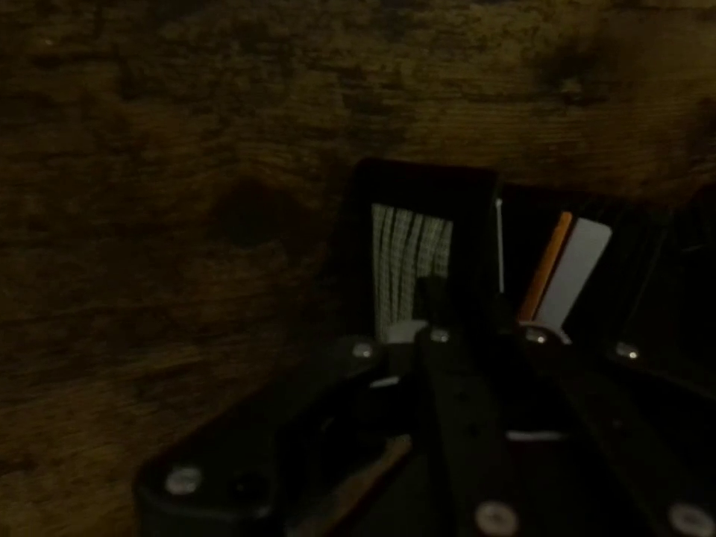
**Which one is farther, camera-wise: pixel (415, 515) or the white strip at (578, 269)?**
the white strip at (578, 269)

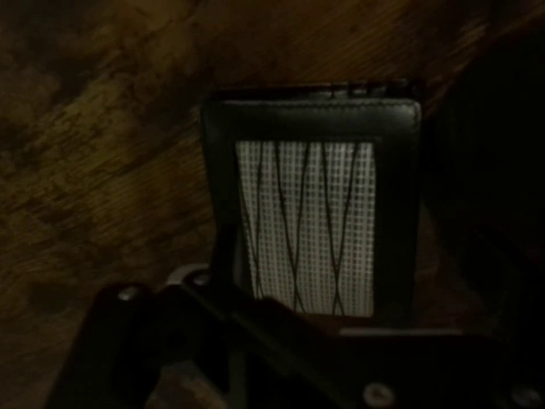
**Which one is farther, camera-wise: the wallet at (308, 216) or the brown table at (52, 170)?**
the brown table

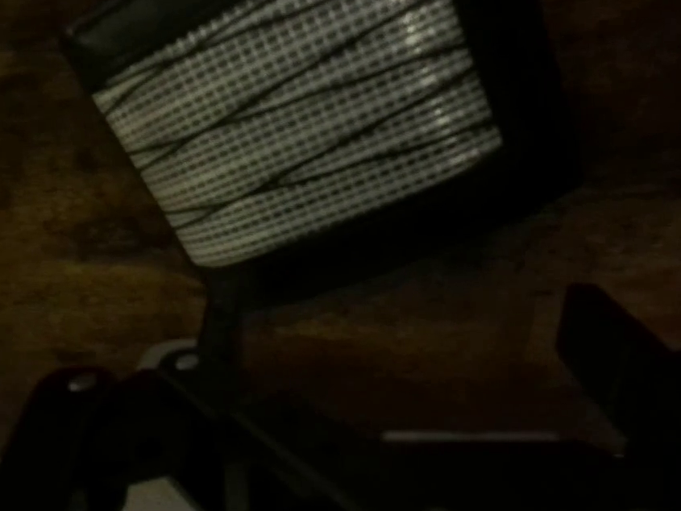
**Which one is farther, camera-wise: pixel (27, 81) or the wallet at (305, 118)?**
pixel (27, 81)

